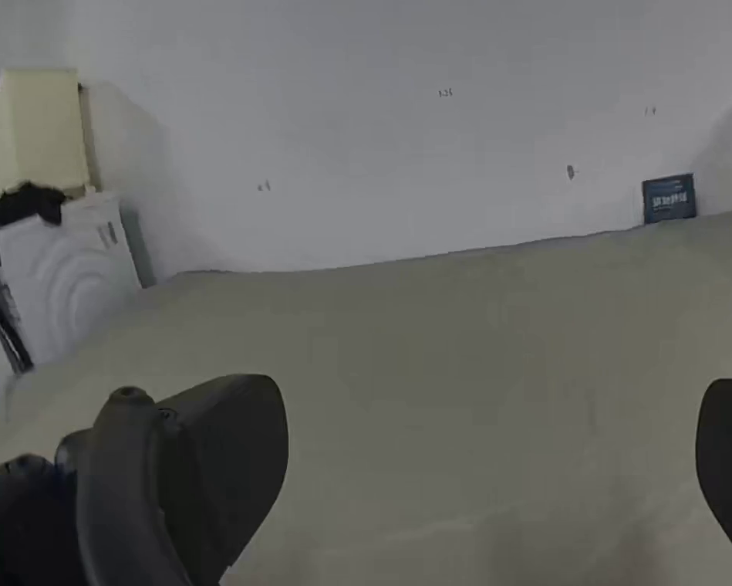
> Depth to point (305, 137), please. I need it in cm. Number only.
131.8
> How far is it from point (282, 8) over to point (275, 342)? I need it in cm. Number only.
99.2
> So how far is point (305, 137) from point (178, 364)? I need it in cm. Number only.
77.5
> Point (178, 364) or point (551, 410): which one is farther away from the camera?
point (178, 364)
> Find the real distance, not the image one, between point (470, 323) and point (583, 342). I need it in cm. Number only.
23.2
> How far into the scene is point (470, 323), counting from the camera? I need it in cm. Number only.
83.8
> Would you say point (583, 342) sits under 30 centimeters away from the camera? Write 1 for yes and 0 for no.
0
